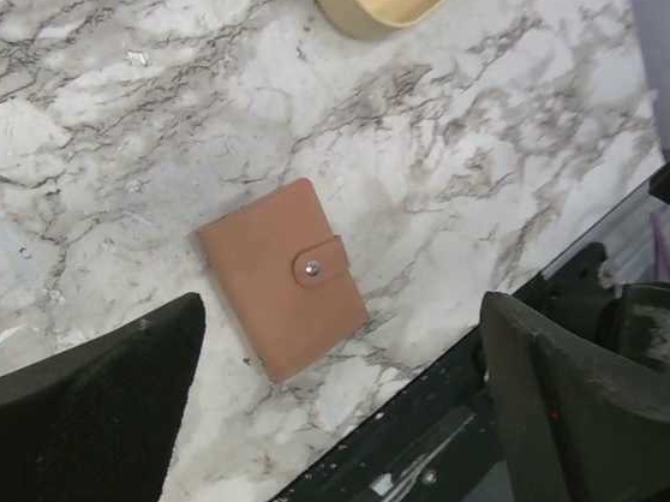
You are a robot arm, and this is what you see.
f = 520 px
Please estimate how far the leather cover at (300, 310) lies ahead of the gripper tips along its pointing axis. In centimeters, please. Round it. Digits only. 9
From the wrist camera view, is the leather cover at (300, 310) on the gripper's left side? yes
